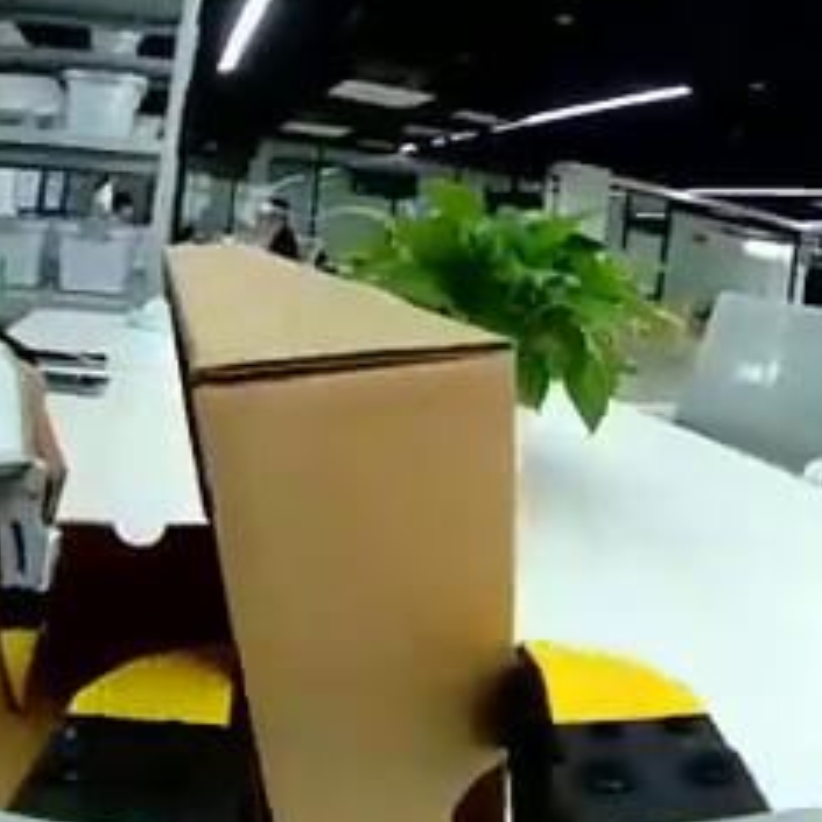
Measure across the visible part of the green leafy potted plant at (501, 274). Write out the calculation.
Actual size ~ 26.5 cm
Endpoints: (421, 214), (623, 365)
Size in the image = sqrt((623 - 421)**2 + (365 - 214)**2) = 252 px
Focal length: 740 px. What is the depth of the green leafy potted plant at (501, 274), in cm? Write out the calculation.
Distance = focal length * actual size / size in the image = 740 * 26.5 / 252 = 77.8 cm
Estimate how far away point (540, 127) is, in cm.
512.9
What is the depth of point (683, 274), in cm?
514.5
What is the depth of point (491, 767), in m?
0.10
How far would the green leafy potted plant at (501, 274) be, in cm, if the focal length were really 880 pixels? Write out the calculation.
Distance = focal length * actual size / size in the image = 880 * 26.5 / 252 = 92.5 cm
